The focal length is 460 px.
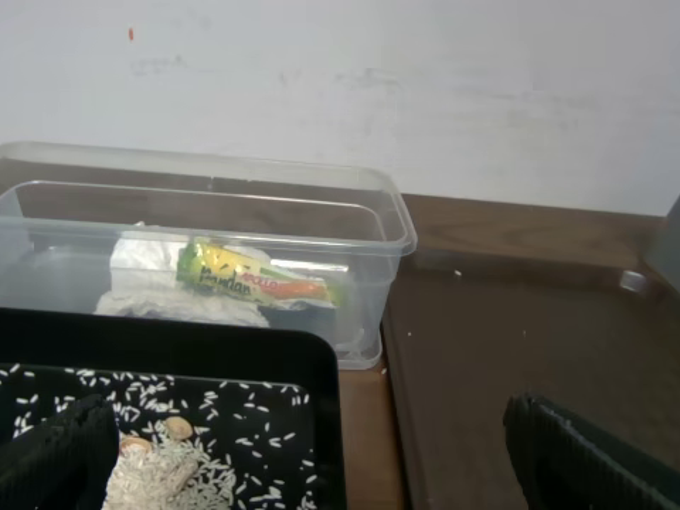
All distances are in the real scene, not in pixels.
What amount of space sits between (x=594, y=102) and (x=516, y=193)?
0.465 ft

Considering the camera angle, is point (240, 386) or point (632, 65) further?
point (632, 65)

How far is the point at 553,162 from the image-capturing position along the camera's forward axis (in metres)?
0.633

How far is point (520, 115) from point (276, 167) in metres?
0.363

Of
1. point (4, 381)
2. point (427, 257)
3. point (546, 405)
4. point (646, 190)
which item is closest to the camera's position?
point (546, 405)

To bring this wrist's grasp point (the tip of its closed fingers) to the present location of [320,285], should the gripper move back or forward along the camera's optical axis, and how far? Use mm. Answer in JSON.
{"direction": "forward", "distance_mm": 207}

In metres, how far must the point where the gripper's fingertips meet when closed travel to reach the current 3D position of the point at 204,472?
0.189

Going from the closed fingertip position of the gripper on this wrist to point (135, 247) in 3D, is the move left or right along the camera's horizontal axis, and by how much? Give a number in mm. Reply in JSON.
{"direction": "left", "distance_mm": 119}

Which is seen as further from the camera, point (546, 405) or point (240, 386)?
point (240, 386)

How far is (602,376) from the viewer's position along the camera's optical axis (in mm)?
363

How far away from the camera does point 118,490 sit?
0.757 ft

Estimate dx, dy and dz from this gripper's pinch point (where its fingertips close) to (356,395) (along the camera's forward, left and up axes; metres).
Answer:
(0.217, -0.018, -0.061)

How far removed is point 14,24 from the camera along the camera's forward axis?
1.607ft

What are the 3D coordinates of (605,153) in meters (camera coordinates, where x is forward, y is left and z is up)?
(0.633, -0.352, 0.135)

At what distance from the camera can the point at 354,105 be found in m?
0.572

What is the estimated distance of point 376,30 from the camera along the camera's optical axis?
0.531 metres

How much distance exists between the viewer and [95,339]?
0.946 ft

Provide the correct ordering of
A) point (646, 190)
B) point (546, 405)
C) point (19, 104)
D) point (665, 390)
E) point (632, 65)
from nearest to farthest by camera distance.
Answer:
point (546, 405)
point (665, 390)
point (19, 104)
point (632, 65)
point (646, 190)

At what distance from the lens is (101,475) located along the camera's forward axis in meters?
0.086

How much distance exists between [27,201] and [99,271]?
0.152 meters

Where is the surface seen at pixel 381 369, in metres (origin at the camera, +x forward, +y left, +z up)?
(0.338, -0.030, -0.083)

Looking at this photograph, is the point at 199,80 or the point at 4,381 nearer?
the point at 4,381

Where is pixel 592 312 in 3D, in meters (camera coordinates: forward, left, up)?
(0.440, -0.233, -0.053)

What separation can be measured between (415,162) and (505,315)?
0.272 metres

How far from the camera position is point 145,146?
575mm

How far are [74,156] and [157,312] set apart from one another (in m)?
0.167

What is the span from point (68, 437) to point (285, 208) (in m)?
0.346
